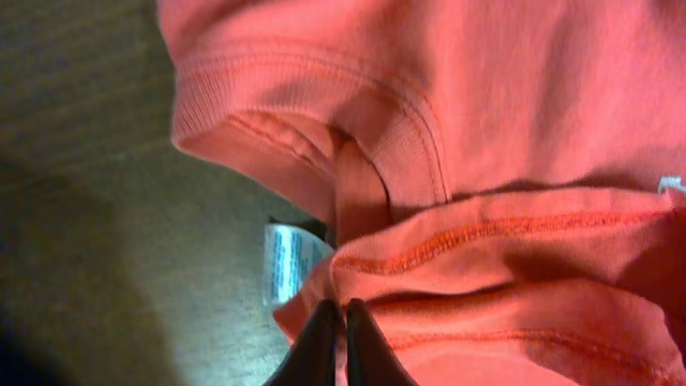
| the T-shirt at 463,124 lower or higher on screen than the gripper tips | higher |
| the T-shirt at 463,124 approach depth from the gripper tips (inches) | 1.3 |
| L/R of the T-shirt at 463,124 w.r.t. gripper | right |
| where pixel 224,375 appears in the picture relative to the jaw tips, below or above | below |
